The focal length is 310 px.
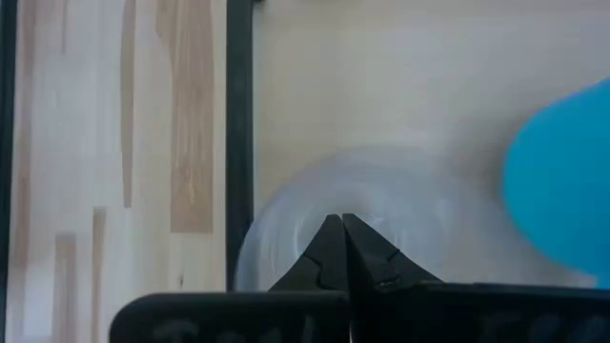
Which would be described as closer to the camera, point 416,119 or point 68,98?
point 416,119

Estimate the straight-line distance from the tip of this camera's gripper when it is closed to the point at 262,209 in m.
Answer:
0.071

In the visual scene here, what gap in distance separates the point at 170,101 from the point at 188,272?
0.610ft

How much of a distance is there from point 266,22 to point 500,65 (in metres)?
0.135

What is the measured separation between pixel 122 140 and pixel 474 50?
13.58 inches

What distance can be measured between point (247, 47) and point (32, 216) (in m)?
0.354

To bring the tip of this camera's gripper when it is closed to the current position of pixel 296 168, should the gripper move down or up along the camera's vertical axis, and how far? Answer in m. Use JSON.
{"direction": "up", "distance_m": 0.021}

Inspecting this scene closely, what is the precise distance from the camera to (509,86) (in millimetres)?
168

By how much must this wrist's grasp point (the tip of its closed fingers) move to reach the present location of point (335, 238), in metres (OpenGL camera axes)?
(-0.002, 0.001, 0.025)

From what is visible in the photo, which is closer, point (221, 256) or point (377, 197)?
point (377, 197)

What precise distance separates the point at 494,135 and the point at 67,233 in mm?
412

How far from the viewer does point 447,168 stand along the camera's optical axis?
167mm

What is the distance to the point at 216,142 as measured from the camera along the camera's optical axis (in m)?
0.333

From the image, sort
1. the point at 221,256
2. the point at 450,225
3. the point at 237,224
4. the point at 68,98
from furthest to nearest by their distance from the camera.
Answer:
the point at 68,98 > the point at 221,256 > the point at 450,225 > the point at 237,224

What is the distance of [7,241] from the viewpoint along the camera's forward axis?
13.38 inches

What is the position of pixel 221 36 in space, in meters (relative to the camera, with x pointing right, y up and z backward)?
(-0.094, 0.152, -0.343)

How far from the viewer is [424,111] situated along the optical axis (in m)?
0.170

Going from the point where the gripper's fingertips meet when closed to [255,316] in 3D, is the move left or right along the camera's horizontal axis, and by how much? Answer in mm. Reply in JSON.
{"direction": "left", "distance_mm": 16}

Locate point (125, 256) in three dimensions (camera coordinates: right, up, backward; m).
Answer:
(-0.194, -0.089, -0.330)

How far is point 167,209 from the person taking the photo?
0.331 m

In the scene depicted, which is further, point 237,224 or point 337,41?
point 337,41

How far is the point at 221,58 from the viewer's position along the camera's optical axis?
1.118 feet

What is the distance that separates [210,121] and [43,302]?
0.267m

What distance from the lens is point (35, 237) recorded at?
0.339 metres

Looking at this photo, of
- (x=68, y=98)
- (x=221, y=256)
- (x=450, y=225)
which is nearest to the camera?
(x=450, y=225)

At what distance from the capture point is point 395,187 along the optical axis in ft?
0.547

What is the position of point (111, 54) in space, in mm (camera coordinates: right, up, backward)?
(-224, 137, -353)
